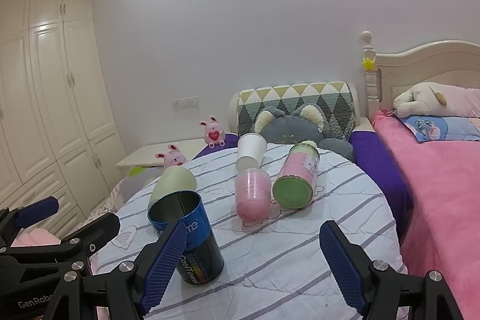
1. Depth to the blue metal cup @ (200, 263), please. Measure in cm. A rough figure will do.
22 cm
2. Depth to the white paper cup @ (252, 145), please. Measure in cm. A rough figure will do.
48 cm
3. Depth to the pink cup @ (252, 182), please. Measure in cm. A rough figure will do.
34 cm
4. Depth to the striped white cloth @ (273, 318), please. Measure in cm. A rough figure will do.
18 cm
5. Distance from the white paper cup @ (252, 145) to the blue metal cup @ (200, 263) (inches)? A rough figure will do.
12 in
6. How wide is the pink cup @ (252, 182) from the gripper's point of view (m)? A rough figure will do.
0.06 m
